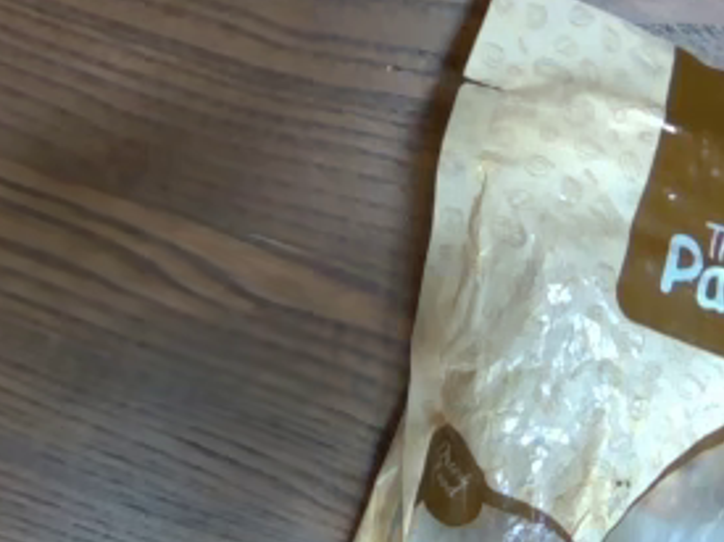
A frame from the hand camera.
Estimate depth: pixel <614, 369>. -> 18.1 cm
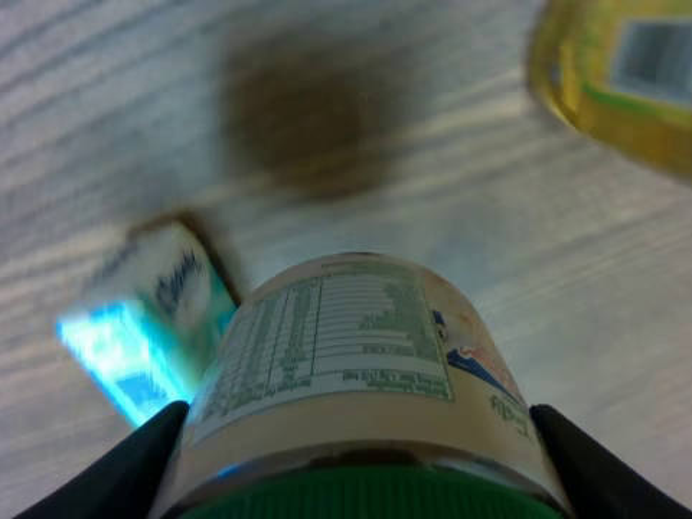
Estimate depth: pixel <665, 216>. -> 18.2 cm
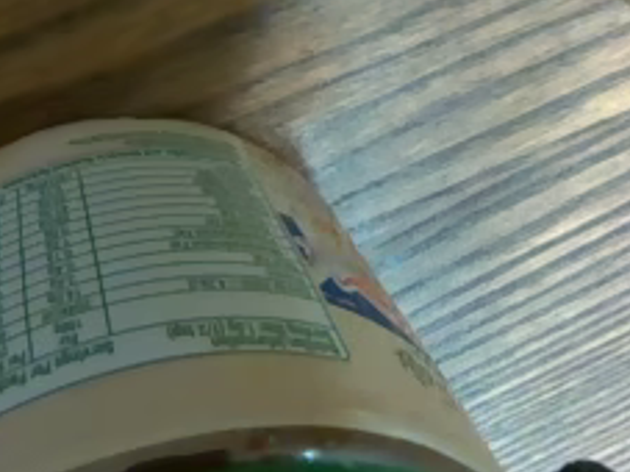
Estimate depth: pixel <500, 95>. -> 13.1 cm
